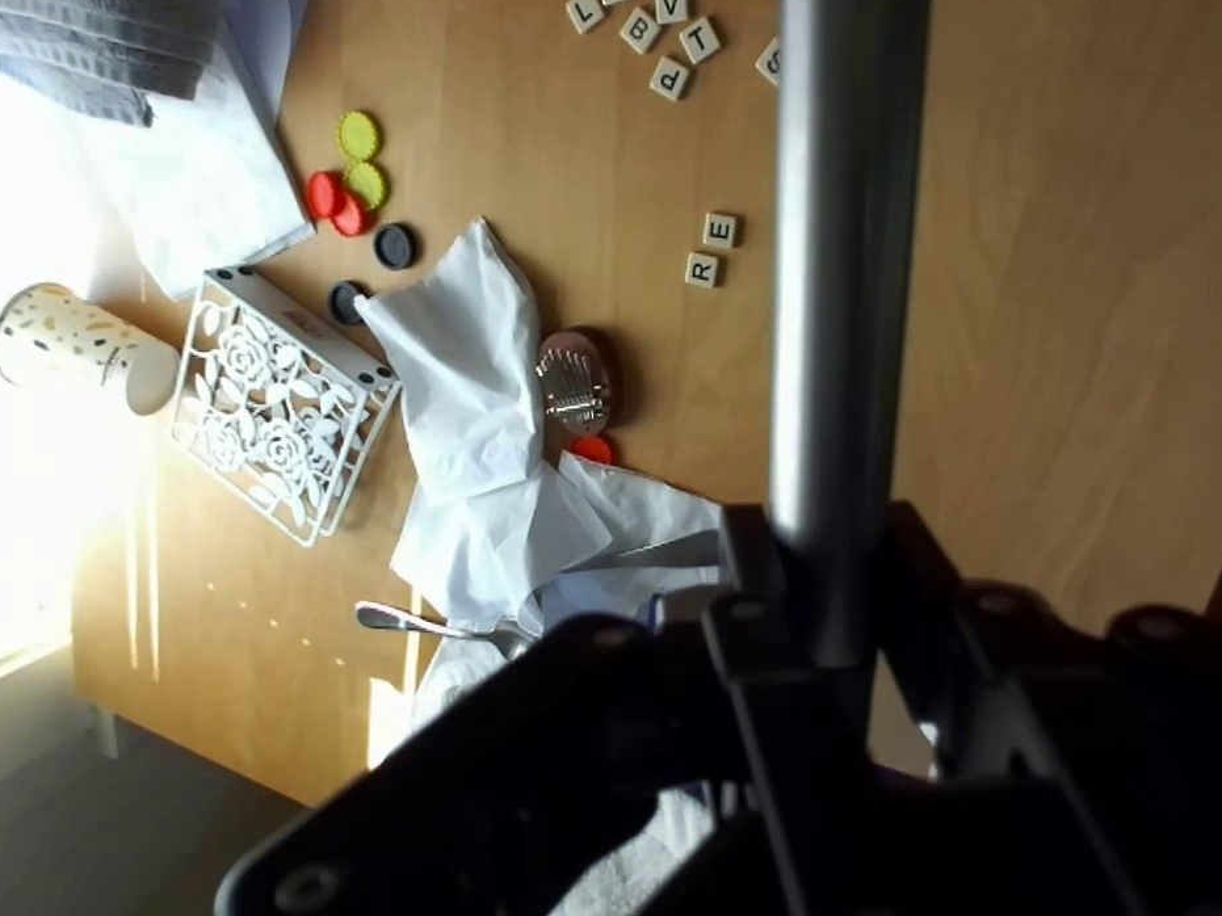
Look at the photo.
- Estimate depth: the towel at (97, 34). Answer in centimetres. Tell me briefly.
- 57.6cm.
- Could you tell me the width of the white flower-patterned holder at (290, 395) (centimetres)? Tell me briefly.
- Maybe 15.9cm.
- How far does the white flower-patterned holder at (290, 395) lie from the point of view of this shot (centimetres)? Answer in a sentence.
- The camera is 69.1cm from the white flower-patterned holder at (290, 395).
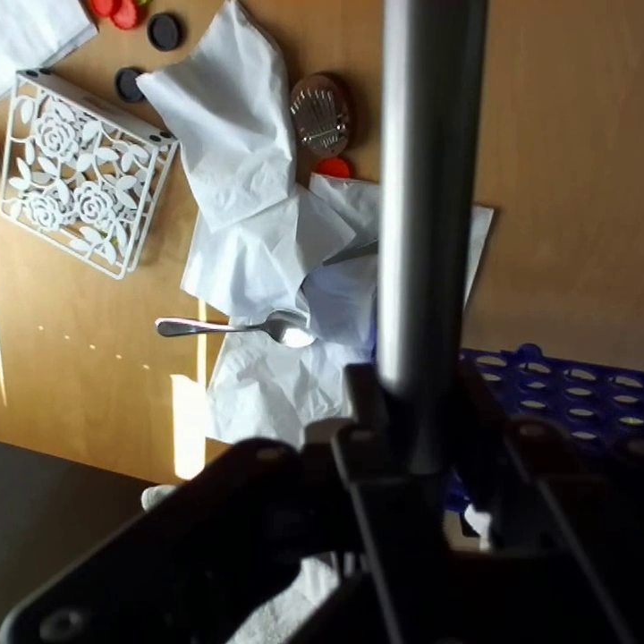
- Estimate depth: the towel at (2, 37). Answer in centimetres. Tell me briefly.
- 63.0cm.
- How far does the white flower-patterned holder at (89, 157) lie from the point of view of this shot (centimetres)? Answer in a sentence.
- The camera is 62.6cm from the white flower-patterned holder at (89, 157).
